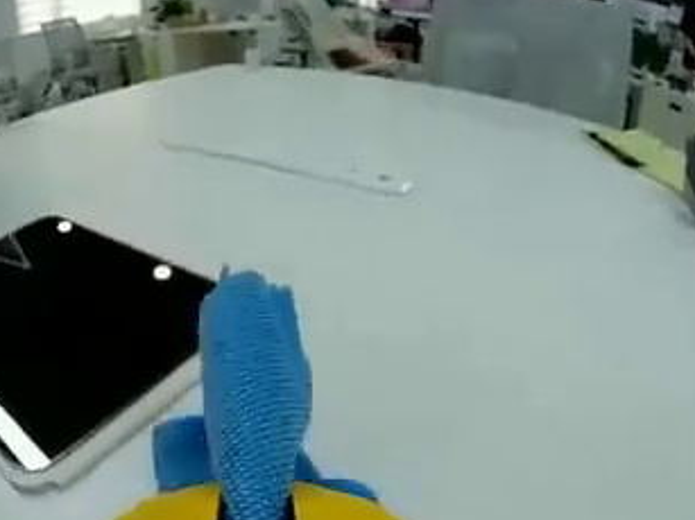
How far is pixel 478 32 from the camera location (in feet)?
3.06

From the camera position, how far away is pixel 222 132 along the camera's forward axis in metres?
0.58

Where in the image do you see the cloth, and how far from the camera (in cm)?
[254, 466], 9.4 cm

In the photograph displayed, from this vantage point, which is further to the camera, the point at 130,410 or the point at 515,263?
the point at 515,263

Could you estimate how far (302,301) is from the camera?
0.28m

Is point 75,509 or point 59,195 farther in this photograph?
point 59,195

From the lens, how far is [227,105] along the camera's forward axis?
2.358 feet

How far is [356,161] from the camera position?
0.49 metres

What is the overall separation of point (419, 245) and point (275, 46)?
181.73 inches

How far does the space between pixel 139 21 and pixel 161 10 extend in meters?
1.45

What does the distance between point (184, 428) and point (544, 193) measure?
0.43 meters

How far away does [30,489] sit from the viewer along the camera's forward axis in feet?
0.48

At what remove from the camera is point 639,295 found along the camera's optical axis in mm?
310

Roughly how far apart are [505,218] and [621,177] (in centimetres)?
27.4

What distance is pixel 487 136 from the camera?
62.3 cm

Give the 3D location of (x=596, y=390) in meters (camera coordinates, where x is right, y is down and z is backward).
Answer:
(0.139, 0.066, -0.228)

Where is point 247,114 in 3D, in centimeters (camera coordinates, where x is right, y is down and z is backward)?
(-13.8, -21.4, -66.4)

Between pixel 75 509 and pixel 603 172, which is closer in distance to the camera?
pixel 75 509
